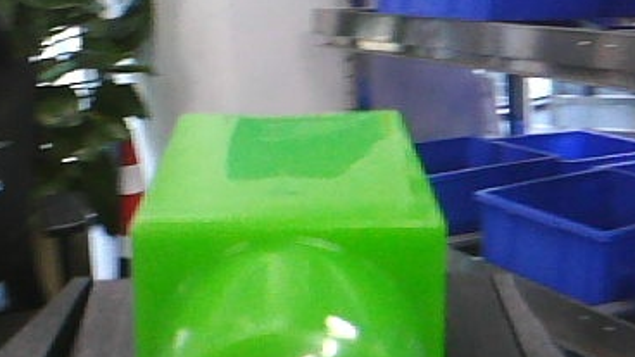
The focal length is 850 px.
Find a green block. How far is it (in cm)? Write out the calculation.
Location: (297, 214)
Edge pixels: (135, 325), (444, 325)
Apparent size = 444 - 135 = 309 px
True size ~ 3.1 cm
Distance from the camera = focal length * true size / apparent size = 850 * 3.1 / 309 = 8.5 cm
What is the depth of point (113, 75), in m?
2.539
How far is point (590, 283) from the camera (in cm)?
163.6
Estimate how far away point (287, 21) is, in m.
2.246
